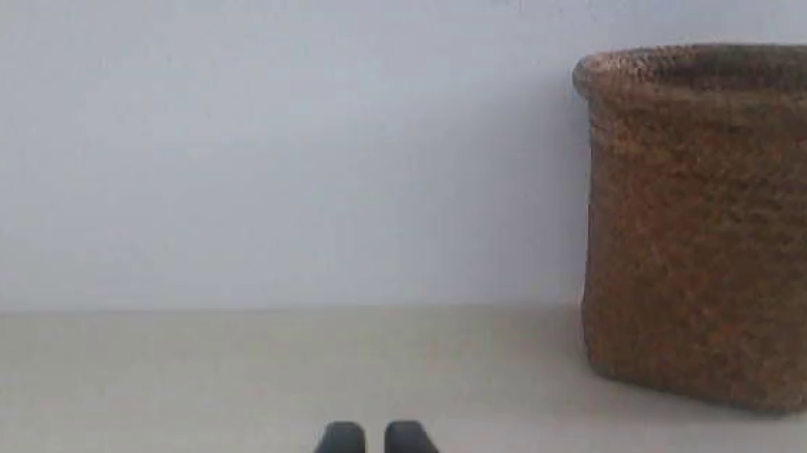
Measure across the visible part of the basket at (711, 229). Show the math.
Real span ≈ 30.4 cm
Opposite edges: (703, 44), (703, 399)
Apparent span = 399 − 44 = 355 px
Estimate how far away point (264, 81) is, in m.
0.602
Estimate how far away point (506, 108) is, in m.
0.615
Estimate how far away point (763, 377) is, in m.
0.505
